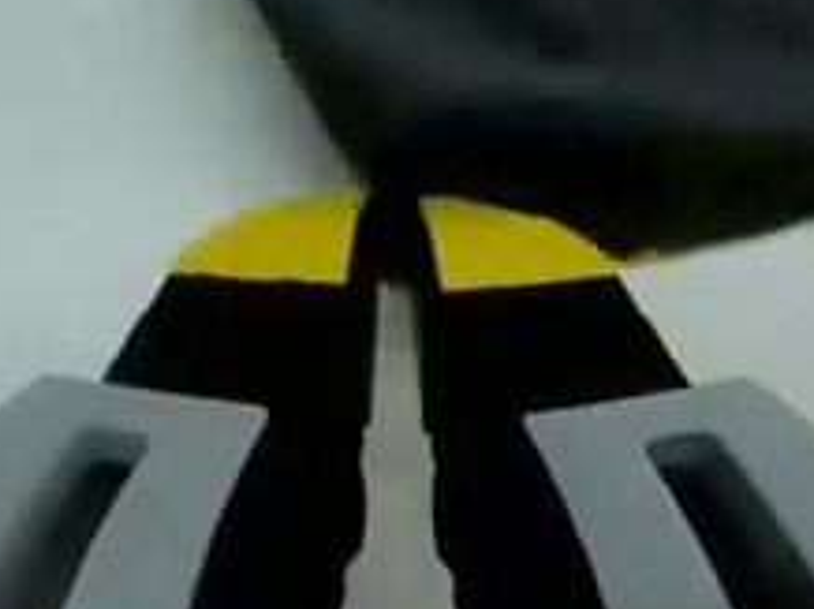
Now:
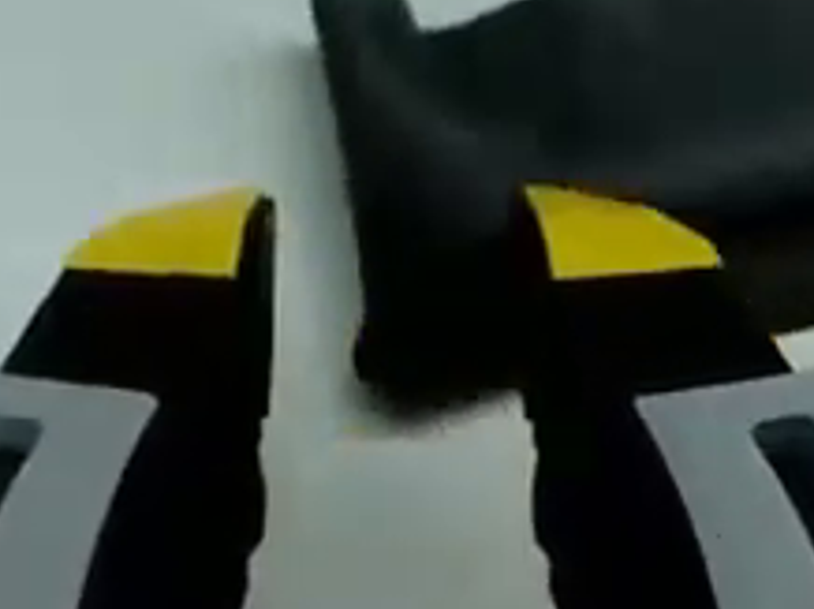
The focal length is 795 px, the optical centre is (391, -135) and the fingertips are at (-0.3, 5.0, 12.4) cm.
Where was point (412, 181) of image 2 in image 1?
[372, 93]
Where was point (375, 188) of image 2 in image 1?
[336, 101]
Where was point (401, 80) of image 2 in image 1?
out of view
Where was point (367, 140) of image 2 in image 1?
[313, 57]
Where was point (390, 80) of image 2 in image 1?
out of view
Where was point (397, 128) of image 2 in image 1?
[341, 43]
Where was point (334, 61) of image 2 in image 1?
out of view
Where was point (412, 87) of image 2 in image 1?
out of view
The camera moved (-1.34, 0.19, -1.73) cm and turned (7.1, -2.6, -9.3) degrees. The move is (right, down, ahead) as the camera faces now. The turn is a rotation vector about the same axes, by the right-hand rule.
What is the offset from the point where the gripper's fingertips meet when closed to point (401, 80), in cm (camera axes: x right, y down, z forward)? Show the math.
Same point in image 1: out of view, so can't triangulate
Depth ≈ 17.8 cm
Right of the camera = (x - centre x) * depth / focal length = (401 - 391) * 17.8 / 795 = 0.2 cm
Down from the camera = (y - centre y) * depth / focal length = (80 - (-135)) * 17.8 / 795 = 4.8 cm
Offset = (right, down, depth) - fingertips = (0.2, 4.8, 17.8) - (-0.3, 5.0, 12.4) = (0.5, -0.2, 5.4) cm
Is that point where the fingertips would close? no
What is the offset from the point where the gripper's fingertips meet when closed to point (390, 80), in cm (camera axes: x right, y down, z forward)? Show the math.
Same point in image 1: out of view, so can't triangulate
Depth ≈ 17.5 cm
Right of the camera = (x - centre x) * depth / focal length = (390 - 391) * 17.5 / 795 = 0.0 cm
Down from the camera = (y - centre y) * depth / focal length = (80 - (-135)) * 17.5 / 795 = 4.7 cm
Offset = (right, down, depth) - fingertips = (0.0, 4.7, 17.5) - (-0.3, 5.0, 12.4) = (0.3, -0.3, 5.1) cm
Is that point where the fingertips would close? no
